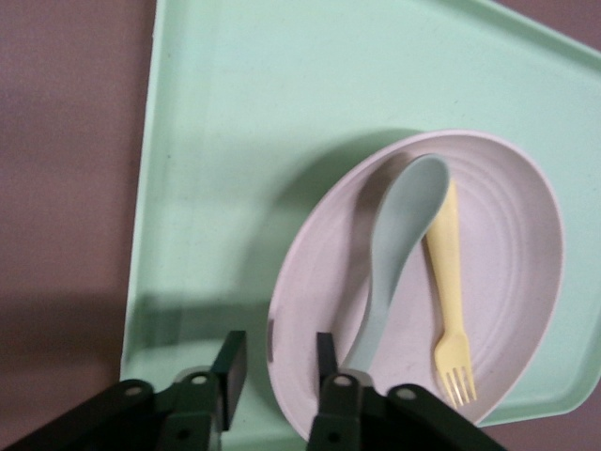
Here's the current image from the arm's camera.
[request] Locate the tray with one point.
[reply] (x=244, y=112)
